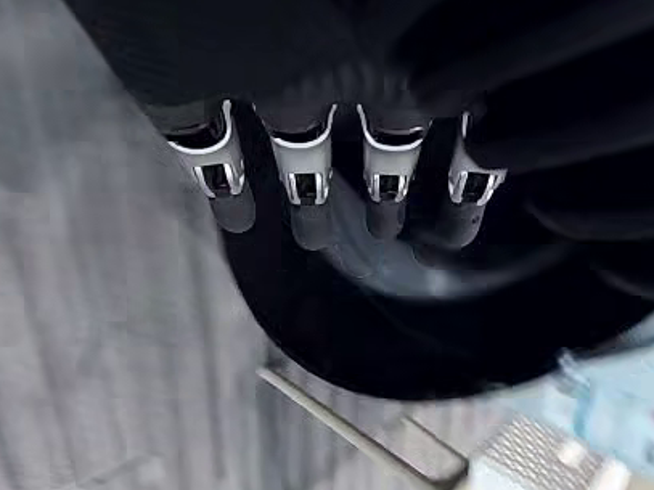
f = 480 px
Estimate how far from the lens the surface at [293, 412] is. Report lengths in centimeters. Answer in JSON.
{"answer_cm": 110.3}
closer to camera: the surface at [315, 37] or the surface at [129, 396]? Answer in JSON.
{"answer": "surface at [315, 37]"}
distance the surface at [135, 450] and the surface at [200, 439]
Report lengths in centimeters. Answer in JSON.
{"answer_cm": 12.0}
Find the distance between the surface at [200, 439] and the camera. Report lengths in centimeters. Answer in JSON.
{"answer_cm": 93.3}
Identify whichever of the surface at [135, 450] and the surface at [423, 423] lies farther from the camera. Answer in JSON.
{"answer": "surface at [423, 423]"}
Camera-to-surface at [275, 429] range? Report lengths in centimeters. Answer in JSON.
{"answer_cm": 108.0}
